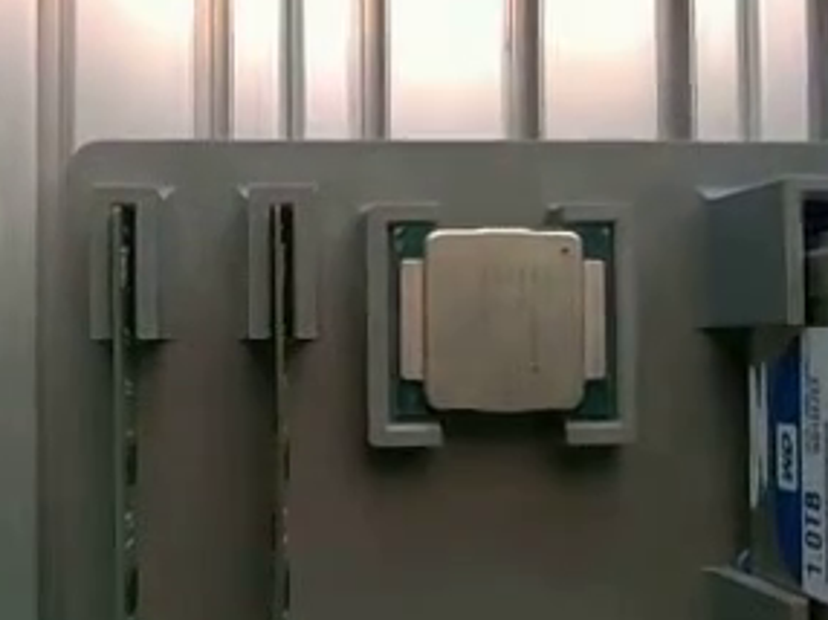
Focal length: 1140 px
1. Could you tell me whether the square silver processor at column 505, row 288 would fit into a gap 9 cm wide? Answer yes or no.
yes
